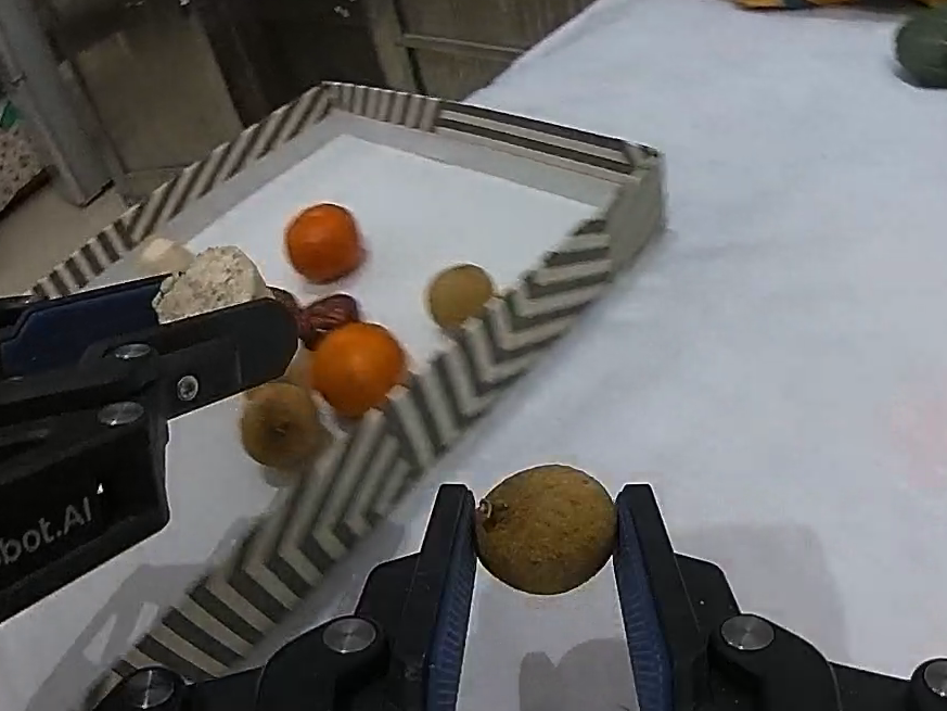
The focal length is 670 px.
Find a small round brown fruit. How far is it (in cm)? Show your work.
Location: (546, 529)
Edge pixels: (546, 465), (546, 596)
Span in the image = 596 − 465 = 131 px
True span ≈ 2.3 cm
Distance = focal length × true span ÷ span in the image = 670 × 2.3 ÷ 131 = 11.8 cm
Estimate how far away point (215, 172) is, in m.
0.331
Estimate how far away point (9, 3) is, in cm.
164.9
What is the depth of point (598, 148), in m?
0.268
